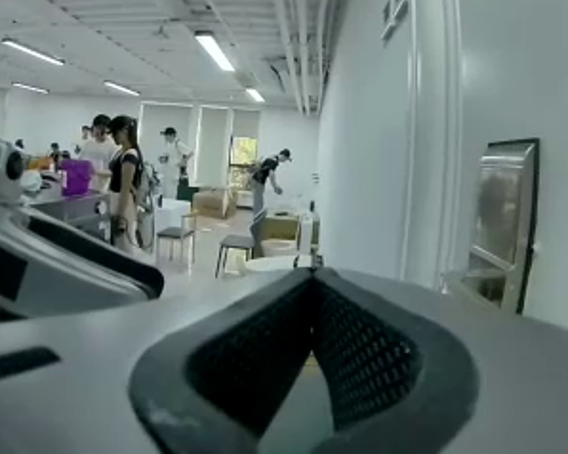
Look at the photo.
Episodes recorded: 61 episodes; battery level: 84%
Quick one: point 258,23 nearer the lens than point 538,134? No
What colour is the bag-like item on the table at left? It is purple.
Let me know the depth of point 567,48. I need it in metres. I'd estimate 0.12 m.
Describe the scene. This is a bright white room with strip lights on the ceiling and several people standing around tables. There are chairs and large cardboard-coloured boxes further back, and a robot gripper fills the foreground.
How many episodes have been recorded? 61 episodes have been recorded.
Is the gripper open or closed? Closed at the tips
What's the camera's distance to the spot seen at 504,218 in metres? Roughly 0.21 m.
